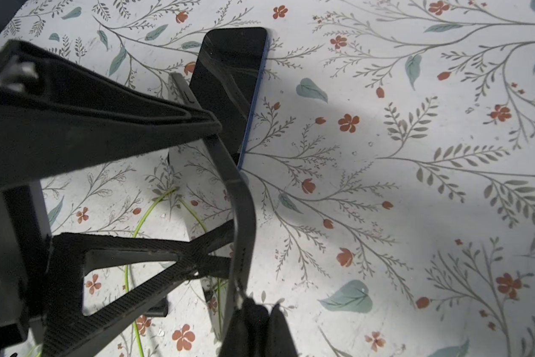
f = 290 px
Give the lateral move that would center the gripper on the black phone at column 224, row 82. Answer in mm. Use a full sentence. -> Seen from the wrist camera, the black phone at column 224, row 82 is offset from the fingertips by 37 mm to the left.
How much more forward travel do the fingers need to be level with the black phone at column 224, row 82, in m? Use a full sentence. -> Ignoring sideways offset, the black phone at column 224, row 82 is ahead of the fingertips along the tool axis by 0.210 m.
